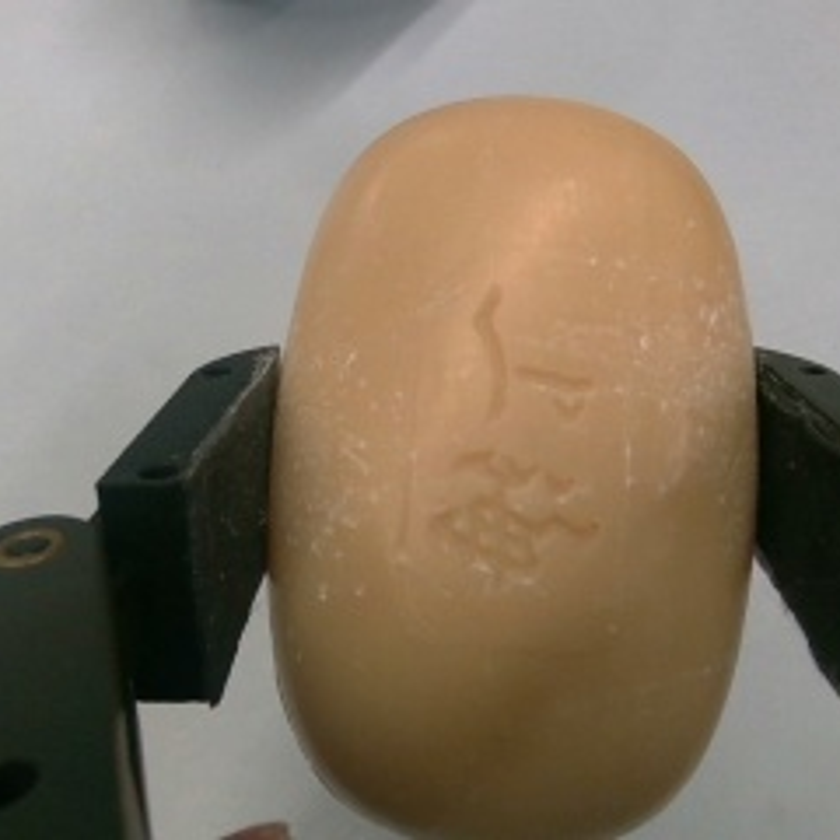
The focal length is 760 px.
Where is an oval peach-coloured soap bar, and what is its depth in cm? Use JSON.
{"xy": [516, 432], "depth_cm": 7.6}
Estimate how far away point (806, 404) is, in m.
0.088
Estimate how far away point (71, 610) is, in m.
0.063
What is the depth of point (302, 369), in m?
0.086
